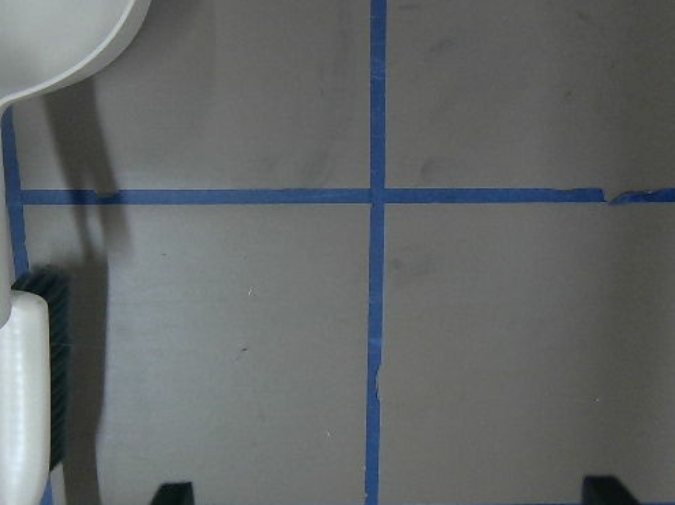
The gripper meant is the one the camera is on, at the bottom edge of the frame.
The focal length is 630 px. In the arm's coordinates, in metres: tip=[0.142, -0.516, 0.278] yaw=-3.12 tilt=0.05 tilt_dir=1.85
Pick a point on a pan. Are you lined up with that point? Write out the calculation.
Pan: at (22, 6)
Going straight down, the gripper lands at: (354, 289)
Offset right in the image ≈ -0.204 m
Offset up in the image ≈ 0.187 m
Image right, in the arm's axes = (cos(yaw), sin(yaw)) = (cos(-3.12), sin(-3.12)) = (-1.000, -0.022)
Image up, in the arm's axes = (-sin(yaw), cos(yaw)) = (0.022, -1.000)
Move = offset right × image right + offset up × image up = -0.204 × (-1.000, -0.022) + 0.187 × (0.022, -1.000) = (0.208, -0.183) m
Goal = tip + move = (0.142, -0.516) + (0.208, -0.183) = (0.350, -0.699) m
Length of the move = √(0.208² + (-0.183)²) = 0.277 m
Lined up (within 0.02 m)? 0.277 ≥ 0.02, so no
